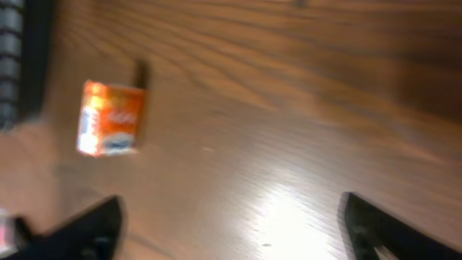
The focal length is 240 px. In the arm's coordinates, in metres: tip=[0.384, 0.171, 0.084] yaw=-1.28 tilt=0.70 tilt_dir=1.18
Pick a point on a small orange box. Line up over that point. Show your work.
Small orange box: pixel (111, 101)
Where the gripper would land: (297, 175)
Gap right in the image ≈ -0.175 m
Gap up in the image ≈ 0.060 m
Image right, in the arm's axes = (cos(yaw), sin(yaw)) = (cos(-1.28), sin(-1.28)) = (0.287, -0.958)
Image up, in the arm's axes = (-sin(yaw), cos(yaw)) = (0.958, 0.287)
Move = gap right × image right + gap up × image up = -0.175 × (0.287, -0.958) + 0.060 × (0.958, 0.287) = (0.007, 0.185) m
Goal = tip + move = (0.384, 0.171) + (0.007, 0.185) = (0.391, 0.356) m
Distance to move = √(0.007² + 0.185²) = 0.185 m
Lined up already (within 0.02 m)? 0.185 ≥ 0.02, so no
